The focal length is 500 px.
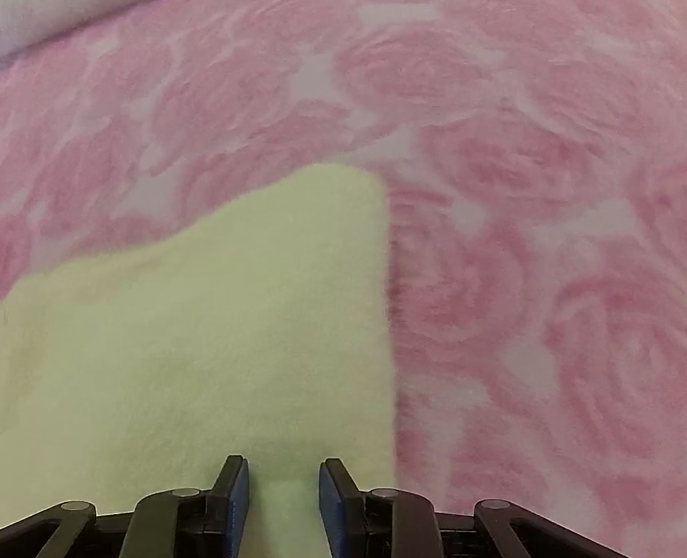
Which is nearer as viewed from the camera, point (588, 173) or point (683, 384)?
point (683, 384)

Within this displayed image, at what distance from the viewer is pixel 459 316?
21.7 centimetres

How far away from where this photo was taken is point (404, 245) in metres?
0.24

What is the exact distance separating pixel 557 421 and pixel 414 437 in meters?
0.06

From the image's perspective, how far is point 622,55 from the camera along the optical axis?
33.2 centimetres

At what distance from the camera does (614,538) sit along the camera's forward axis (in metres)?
0.15

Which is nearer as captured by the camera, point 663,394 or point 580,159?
point 663,394

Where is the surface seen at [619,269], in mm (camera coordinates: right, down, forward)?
(131, -9, 216)

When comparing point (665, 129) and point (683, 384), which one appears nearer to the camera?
point (683, 384)

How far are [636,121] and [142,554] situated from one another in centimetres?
34.9

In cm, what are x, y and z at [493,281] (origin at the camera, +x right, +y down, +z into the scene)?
(6.8, 0.0, 22.4)

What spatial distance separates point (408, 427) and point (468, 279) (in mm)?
74

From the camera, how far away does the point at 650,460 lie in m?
0.17

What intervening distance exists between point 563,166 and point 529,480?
16.6 centimetres

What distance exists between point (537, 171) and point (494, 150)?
27 millimetres

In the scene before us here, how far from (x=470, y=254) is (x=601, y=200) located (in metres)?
0.08

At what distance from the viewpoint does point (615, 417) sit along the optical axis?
0.18 m

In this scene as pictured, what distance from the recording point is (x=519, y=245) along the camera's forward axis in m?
0.23

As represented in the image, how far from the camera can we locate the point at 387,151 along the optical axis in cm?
28.2

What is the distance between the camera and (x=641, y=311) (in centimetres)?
20.2

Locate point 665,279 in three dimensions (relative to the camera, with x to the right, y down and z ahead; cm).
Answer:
(15.5, -0.6, 20.8)
